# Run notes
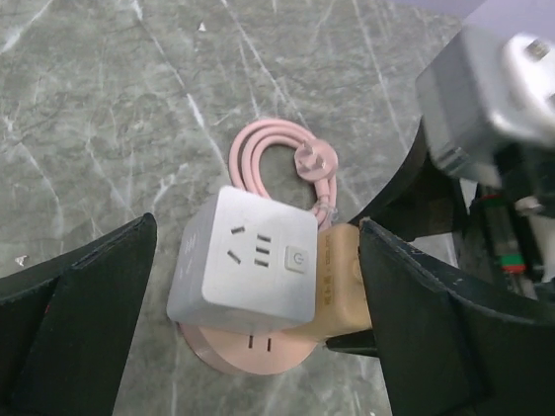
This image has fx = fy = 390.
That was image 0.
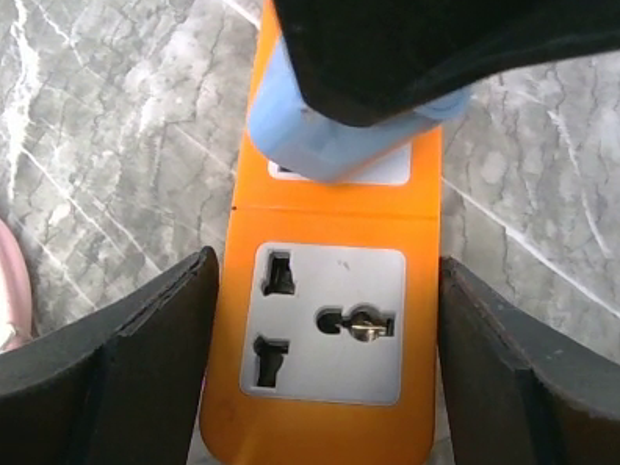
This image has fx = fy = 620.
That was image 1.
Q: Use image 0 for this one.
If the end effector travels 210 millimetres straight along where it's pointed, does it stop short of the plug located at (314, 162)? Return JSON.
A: {"value": false}
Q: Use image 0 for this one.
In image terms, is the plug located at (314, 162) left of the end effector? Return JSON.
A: {"value": false}
